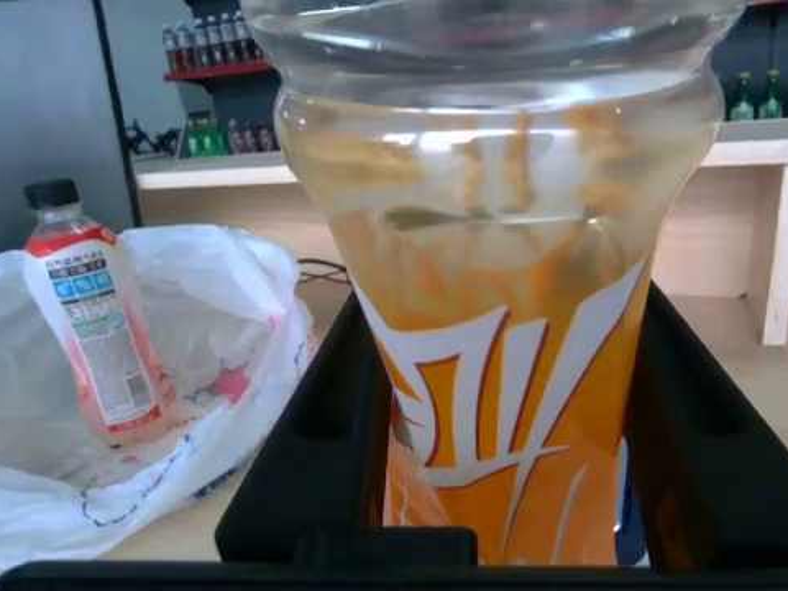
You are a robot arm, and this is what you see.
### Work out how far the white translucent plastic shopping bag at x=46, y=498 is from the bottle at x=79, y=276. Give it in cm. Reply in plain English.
Somewhere around 14.7 centimeters.

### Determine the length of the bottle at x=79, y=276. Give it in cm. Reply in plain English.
20.2 centimeters or so.

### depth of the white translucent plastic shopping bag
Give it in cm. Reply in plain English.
The depth is 34.8 centimeters.

